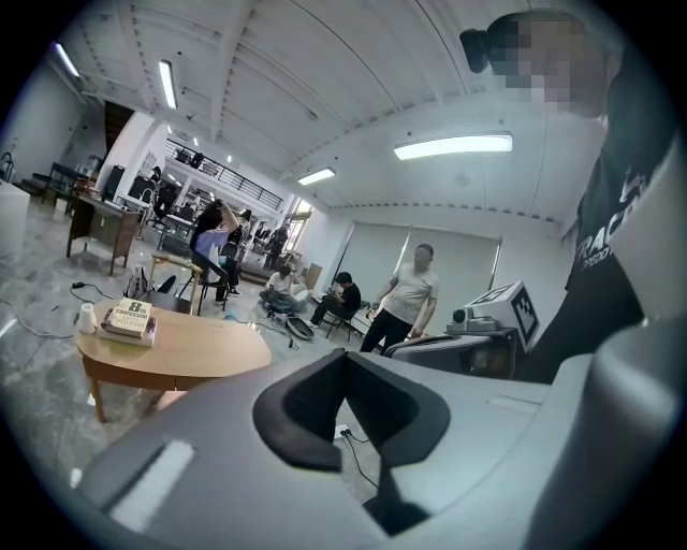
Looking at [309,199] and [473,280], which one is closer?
[473,280]

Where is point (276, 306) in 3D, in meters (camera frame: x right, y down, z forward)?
(-1.130, 0.592, 2.611)

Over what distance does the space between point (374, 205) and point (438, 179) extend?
2.00 m

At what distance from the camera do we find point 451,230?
2.64m

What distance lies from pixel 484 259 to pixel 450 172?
1562mm

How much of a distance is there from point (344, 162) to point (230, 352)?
318.0 centimetres

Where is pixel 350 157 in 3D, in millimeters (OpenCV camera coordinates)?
(132, -1971, 2440)

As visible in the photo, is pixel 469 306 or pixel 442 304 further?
pixel 442 304

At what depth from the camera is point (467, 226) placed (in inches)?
95.19

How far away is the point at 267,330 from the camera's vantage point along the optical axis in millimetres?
1950

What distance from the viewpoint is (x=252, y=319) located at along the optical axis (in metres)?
2.02

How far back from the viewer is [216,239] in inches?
55.39

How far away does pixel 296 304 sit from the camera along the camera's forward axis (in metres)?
2.89

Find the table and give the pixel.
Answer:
(183, 350)

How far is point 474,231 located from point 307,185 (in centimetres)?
411.0

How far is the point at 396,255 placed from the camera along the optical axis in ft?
11.46

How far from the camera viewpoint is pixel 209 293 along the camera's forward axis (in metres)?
2.05

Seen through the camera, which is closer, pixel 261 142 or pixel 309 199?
pixel 261 142
